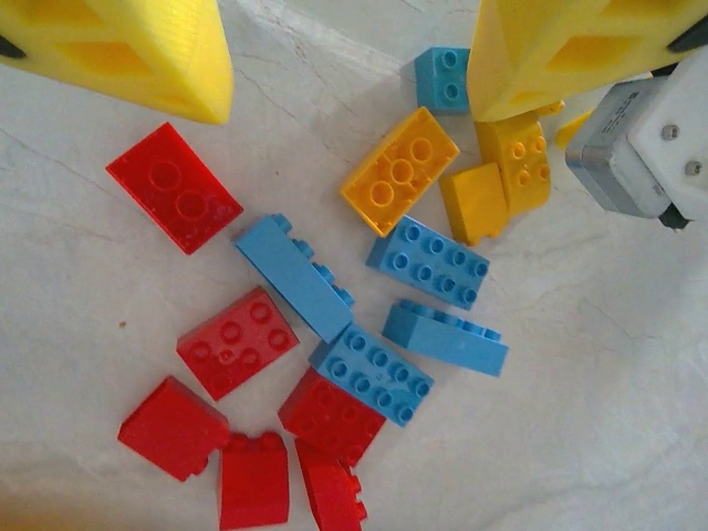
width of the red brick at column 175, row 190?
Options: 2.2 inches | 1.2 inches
1.2 inches
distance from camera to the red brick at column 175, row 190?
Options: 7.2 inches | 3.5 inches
7.2 inches
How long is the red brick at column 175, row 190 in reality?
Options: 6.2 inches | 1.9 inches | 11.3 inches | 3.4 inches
1.9 inches
